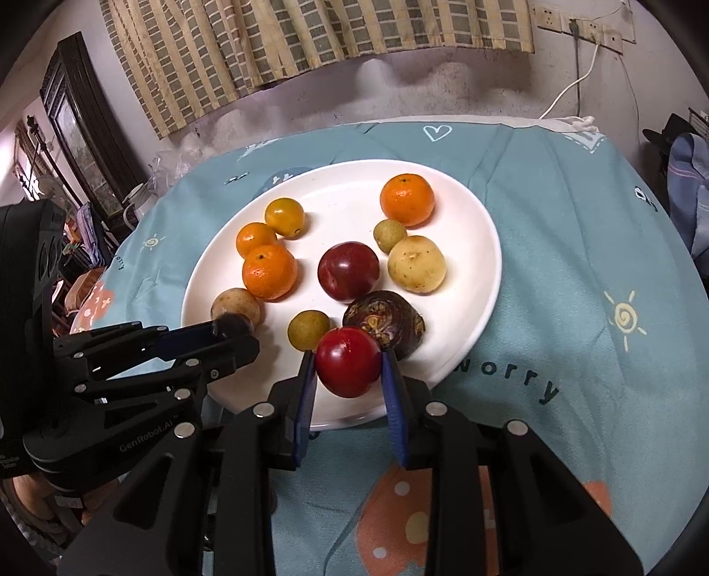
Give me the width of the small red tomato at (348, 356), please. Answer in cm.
2.8 cm.
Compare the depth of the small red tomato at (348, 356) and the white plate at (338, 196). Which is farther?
The white plate.
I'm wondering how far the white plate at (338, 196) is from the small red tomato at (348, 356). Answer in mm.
204 mm.
